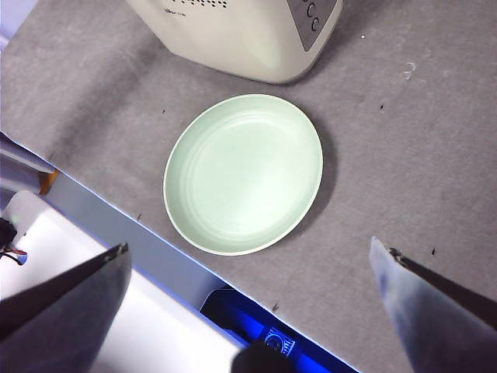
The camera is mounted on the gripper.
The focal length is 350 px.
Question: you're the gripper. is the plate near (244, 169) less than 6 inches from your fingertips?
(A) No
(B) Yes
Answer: (A) No

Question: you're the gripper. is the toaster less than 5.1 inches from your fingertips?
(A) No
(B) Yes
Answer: (A) No

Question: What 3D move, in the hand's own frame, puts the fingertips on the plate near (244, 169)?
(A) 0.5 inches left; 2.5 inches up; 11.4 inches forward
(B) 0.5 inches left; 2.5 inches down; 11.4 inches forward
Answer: (B) 0.5 inches left; 2.5 inches down; 11.4 inches forward

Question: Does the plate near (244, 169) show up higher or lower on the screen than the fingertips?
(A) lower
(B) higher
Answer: (B) higher

